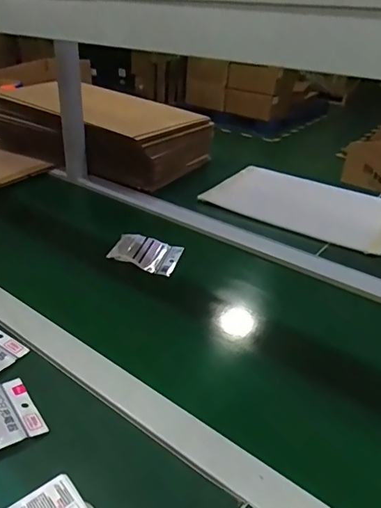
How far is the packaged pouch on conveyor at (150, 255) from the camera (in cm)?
89.4
